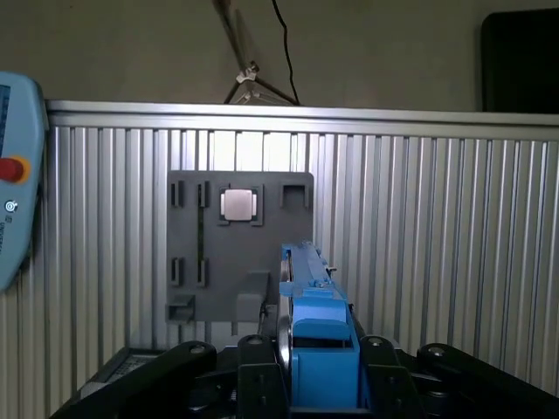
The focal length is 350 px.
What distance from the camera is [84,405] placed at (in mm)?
82

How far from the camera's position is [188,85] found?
1.29 metres

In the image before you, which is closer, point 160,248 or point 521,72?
point 160,248

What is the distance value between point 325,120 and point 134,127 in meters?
0.27

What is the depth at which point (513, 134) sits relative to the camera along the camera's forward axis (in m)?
0.49

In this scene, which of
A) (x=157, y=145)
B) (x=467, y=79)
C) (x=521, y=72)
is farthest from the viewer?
(x=467, y=79)

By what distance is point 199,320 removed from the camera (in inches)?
19.47

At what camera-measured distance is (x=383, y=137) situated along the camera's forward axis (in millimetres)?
489

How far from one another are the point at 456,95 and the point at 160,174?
1.21m

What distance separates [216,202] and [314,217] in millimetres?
140

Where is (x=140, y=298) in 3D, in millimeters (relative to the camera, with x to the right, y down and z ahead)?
(-200, 121, 498)

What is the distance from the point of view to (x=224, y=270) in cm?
49.0

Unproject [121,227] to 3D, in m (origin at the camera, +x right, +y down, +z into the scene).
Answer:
(-0.225, 0.019, 0.494)

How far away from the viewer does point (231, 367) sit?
0.357ft

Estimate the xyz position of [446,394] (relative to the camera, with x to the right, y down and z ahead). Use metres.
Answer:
(0.054, 0.058, 0.110)

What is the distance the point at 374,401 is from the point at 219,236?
16.37 inches

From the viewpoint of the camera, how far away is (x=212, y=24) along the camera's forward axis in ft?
4.23

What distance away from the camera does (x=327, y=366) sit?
0.358ft

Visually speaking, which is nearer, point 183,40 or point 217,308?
point 217,308

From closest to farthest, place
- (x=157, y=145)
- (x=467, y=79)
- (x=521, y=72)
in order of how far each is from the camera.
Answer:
(x=157, y=145) < (x=521, y=72) < (x=467, y=79)

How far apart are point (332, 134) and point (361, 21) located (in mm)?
1032

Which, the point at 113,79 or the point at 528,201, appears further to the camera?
the point at 113,79

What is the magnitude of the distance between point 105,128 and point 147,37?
1.00 meters
